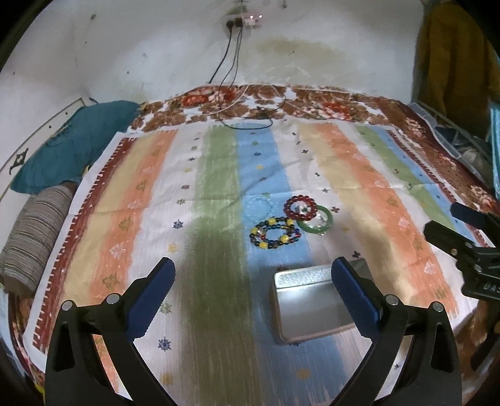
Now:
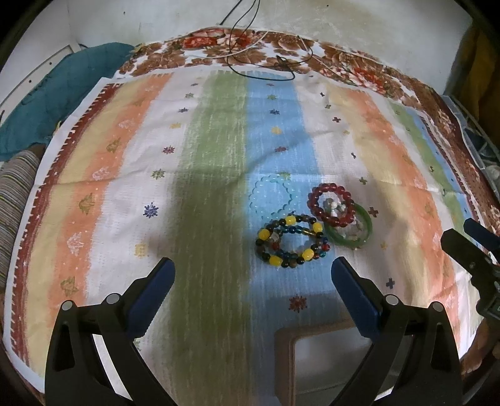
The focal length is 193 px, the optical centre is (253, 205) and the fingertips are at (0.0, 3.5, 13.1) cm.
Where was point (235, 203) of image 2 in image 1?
[235, 215]
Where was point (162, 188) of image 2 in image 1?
[184, 210]
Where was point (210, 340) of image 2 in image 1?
[222, 298]
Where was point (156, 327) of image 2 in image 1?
[183, 293]
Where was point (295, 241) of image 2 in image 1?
[276, 234]
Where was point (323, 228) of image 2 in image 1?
[296, 224]
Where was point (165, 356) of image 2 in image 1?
[189, 314]
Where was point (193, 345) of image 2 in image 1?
[210, 303]
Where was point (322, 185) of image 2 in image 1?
[293, 197]
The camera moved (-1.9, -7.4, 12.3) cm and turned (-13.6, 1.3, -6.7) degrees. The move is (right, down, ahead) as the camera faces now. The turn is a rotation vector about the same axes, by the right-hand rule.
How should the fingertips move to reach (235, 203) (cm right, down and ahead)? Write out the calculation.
In image 1: (235, 215)
Lens distortion: small
With the camera's turn undone = (235, 215) rotated by (13.6, -1.3, 6.7) degrees = (232, 166)
Parallax in y = 166 − 203 = -37 px
Pixels from centre = 166 − 205 = -39 px
Depth = (focal length × move down − pixels from centre × move ahead) / parallax = (193 × (-7.4) − (-39) × 12.3) / (-37) = (-1428.2 − (-479.7)) / (-37) = -948.5 / (-37) = 25.6 cm
Right of the camera = (x − centre x) × depth / focal length = (235 − 253) × 25.6 / 193 = -2.4 cm
Down from the camera = (y − centre y) × depth / focal length = (203 − 205) × 25.6 / 193 = -0.3 cm
Offset = (right, down, depth) − fingertips = (-2.4, -0.3, 25.6) − (0.0, 3.5, 13.1) = (-2.4, -3.8, 12.5) cm
Between the fingers? no
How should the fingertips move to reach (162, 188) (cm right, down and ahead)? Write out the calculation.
In image 1: (184, 210)
Lens distortion: small
With the camera's turn undone = (184, 210) rotated by (13.6, -1.3, 6.7) degrees = (180, 155)
Parallax in y = 155 − 188 = -33 px
Pixels from centre = 155 − 205 = -50 px
Depth = (focal length × move down − pixels from centre × move ahead) / parallax = (193 × (-7.4) − (-50) × 12.3) / (-33) = (-1428.2 − (-615)) / (-33) = -813.2 / (-33) = 24.6 cm
Right of the camera ≈ -12.6 cm
Down from the camera ≈ -2.4 cm
Offset = (right, down, depth) − fingertips = (-12.6, -2.4, 24.6) − (0.0, 3.5, 13.1) = (-12.6, -5.9, 11.5) cm
Between the fingers? no
